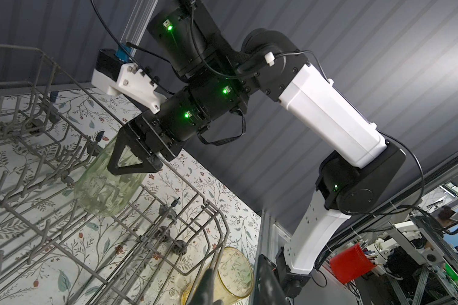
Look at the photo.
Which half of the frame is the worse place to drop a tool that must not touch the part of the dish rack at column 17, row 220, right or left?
Left
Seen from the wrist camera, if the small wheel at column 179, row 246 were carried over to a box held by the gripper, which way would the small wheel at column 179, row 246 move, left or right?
Right
